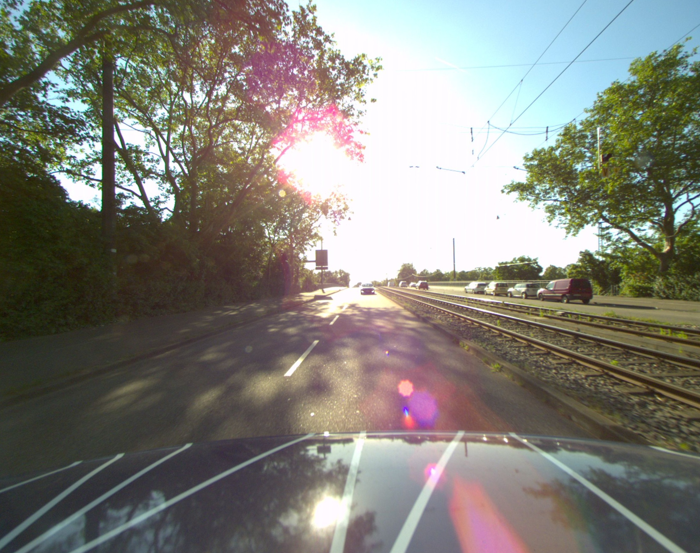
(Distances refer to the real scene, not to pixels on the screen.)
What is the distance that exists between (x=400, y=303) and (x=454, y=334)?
11.5 meters

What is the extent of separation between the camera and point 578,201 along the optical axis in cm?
1858

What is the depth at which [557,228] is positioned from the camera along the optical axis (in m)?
24.2

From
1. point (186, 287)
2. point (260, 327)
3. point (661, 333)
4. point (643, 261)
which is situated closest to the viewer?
point (661, 333)

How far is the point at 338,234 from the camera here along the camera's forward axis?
134ft

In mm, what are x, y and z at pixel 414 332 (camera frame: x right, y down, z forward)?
(2086, 1829, 9186)

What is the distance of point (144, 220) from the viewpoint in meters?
12.6

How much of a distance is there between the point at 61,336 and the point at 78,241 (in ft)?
10.3

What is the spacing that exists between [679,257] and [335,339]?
2420cm

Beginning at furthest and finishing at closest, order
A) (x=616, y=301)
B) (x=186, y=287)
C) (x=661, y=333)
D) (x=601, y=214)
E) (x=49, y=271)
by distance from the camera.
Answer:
1. (x=616, y=301)
2. (x=601, y=214)
3. (x=186, y=287)
4. (x=49, y=271)
5. (x=661, y=333)

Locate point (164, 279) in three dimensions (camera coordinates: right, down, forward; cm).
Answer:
(-853, 16, 1382)

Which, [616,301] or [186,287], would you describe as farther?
[616,301]

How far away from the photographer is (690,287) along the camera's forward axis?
671 inches

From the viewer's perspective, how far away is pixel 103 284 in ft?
33.9

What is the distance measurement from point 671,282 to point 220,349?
27376 millimetres

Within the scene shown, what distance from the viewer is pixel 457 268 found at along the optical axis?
216ft

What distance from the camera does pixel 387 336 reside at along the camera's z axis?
875 cm

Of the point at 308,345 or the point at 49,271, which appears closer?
the point at 308,345

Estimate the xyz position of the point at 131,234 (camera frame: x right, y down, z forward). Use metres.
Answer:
(-8.39, -1.59, 11.70)

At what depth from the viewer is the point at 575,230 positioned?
72.7 ft

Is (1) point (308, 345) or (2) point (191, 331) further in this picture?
(2) point (191, 331)

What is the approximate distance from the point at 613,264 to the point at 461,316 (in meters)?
19.3

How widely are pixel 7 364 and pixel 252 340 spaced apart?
194 inches
